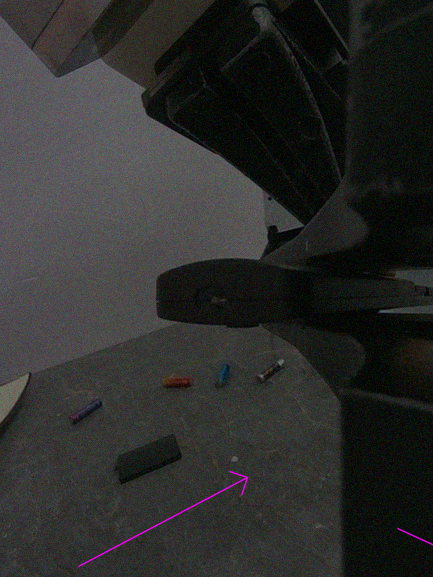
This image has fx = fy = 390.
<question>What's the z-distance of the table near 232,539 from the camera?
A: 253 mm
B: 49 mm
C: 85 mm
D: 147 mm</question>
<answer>A</answer>
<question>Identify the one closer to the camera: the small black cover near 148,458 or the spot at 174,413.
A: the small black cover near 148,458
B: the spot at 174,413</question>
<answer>A</answer>
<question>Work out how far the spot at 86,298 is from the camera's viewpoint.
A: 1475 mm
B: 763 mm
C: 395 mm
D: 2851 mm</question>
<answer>B</answer>
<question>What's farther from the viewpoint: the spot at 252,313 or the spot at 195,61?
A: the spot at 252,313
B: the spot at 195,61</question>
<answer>B</answer>
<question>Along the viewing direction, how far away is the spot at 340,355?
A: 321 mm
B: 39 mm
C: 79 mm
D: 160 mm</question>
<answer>C</answer>
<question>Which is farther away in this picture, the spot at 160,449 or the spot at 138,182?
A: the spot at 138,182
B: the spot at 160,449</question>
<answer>A</answer>
